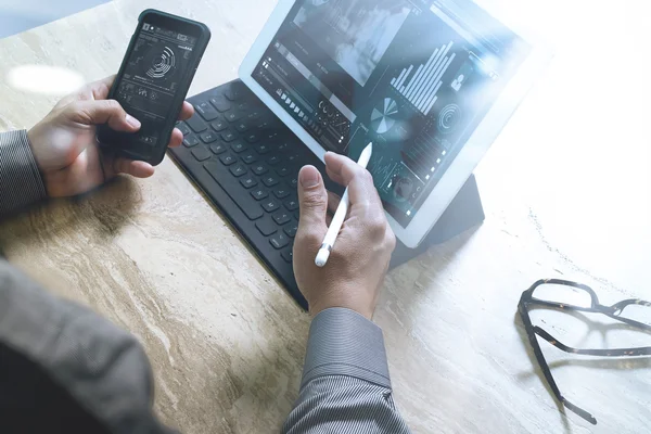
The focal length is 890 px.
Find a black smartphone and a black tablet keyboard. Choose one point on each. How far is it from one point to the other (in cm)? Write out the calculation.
Black smartphone: at (155, 83), depth ≈ 93.4 cm
Black tablet keyboard: at (247, 171), depth ≈ 95.8 cm
Offset in the image plane ≈ 13.2 cm
Depth offset = 95.8 - 93.4 = 2.4 cm
Straight-line distance = √(offset in the image plane² + depth offset²) = √(13.2² + 2.4²) = 13.4 cm
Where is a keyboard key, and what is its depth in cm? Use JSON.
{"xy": [234, 191], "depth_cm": 94.1}
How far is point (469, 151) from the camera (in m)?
0.884
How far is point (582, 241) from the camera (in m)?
0.964
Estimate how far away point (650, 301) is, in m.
0.926
